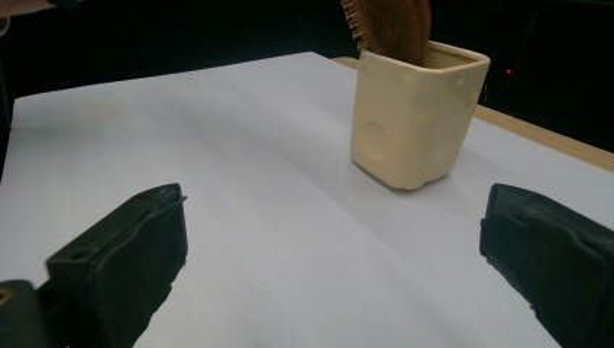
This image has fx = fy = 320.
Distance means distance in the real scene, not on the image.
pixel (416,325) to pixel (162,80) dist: 48.2 centimeters
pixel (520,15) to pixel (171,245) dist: 197.2 centimeters
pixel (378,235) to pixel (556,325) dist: 17.0 centimeters
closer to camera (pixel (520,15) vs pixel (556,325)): Pixel (556,325)
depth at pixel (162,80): 48.8 centimeters
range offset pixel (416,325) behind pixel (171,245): 10.0 centimeters
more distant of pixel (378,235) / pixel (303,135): Pixel (303,135)
